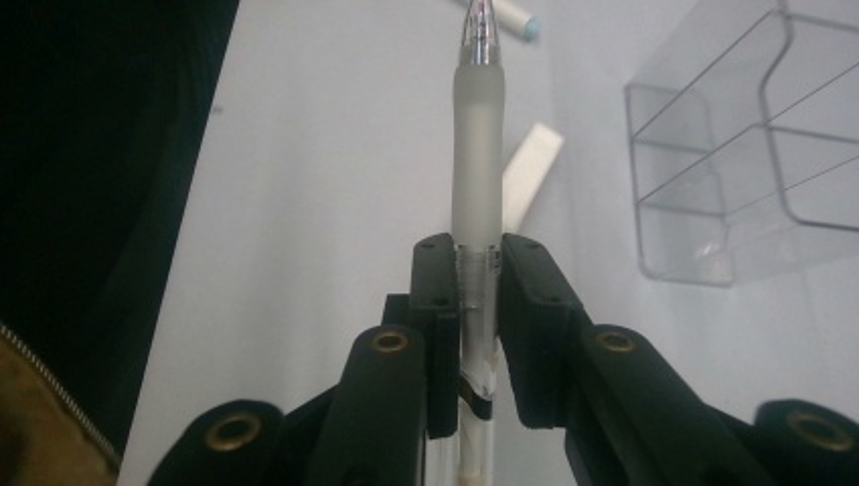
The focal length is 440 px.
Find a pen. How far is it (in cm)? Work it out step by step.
Location: (479, 77)
Edge pixels: (453, 242), (498, 243)
Span in pixels = √((498 - 453)² + (243 - 242)²) = 45 px
Physical span ≈ 1.1 cm
Distance from the camera = focal length · physical span / span in pixels = 440 · 1.1 / 45 = 10.8 cm
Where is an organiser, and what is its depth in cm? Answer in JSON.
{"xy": [744, 90], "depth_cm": 17.6}
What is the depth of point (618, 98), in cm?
27.0
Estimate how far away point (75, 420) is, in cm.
19.2
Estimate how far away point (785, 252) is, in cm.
18.1
